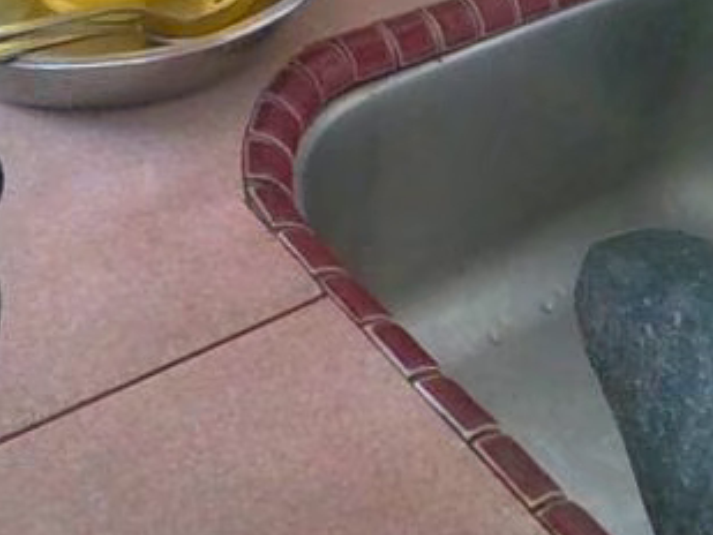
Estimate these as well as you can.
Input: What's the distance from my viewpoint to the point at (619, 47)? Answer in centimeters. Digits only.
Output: 40.3
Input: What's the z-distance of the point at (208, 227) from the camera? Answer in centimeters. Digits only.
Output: 24.7
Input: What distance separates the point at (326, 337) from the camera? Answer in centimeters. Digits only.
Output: 22.3
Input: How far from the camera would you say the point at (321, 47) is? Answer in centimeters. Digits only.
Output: 31.6
